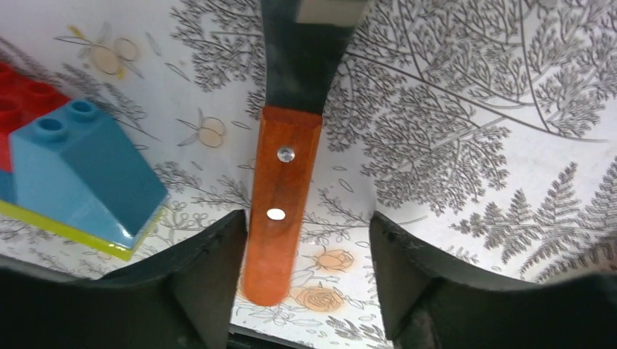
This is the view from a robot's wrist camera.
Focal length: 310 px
gripper advance to level with the black blade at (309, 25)	24 millimetres
end effector lateral offset to the black blade	2 millimetres right
